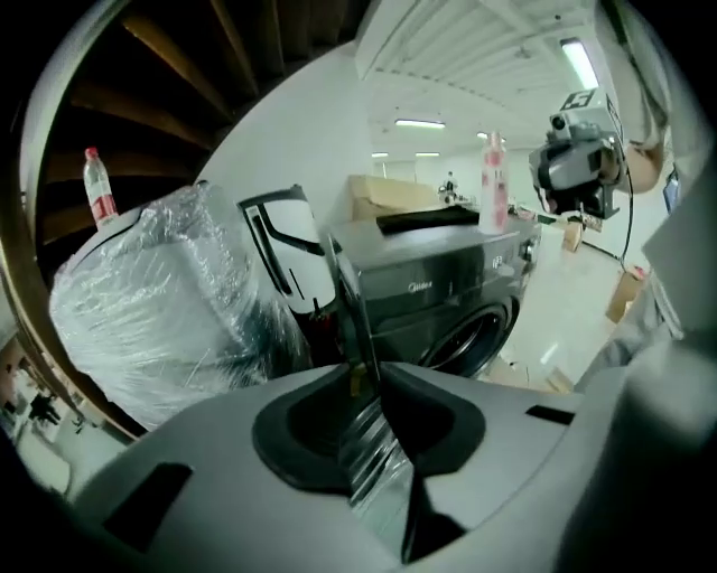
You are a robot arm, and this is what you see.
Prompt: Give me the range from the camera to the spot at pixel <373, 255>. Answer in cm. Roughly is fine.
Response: Approx. 31 centimeters.

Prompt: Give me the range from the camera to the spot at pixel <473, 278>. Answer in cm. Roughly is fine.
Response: Approx. 31 centimeters.

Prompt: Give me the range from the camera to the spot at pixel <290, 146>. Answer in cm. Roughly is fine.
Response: Approx. 111 centimeters.

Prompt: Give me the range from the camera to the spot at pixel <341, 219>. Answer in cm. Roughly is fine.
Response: Approx. 159 centimeters.

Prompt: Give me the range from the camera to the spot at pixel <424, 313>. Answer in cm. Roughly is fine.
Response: Approx. 32 centimeters.

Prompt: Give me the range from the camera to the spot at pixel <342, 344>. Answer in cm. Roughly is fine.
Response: Approx. 105 centimeters.

